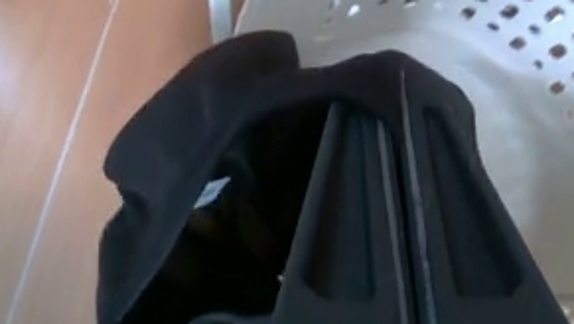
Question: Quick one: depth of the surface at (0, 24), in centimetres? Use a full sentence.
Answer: The camera is separated from the surface at (0, 24) by 66 centimetres.

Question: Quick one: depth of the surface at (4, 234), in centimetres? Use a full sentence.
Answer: The camera is separated from the surface at (4, 234) by 62 centimetres.

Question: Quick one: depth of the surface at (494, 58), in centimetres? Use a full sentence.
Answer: The camera is separated from the surface at (494, 58) by 66 centimetres.

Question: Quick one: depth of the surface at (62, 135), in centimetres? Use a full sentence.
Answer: The camera is separated from the surface at (62, 135) by 64 centimetres.

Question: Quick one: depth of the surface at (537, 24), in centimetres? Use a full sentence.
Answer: The camera is separated from the surface at (537, 24) by 60 centimetres.

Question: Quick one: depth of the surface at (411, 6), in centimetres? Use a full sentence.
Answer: The camera is separated from the surface at (411, 6) by 64 centimetres.

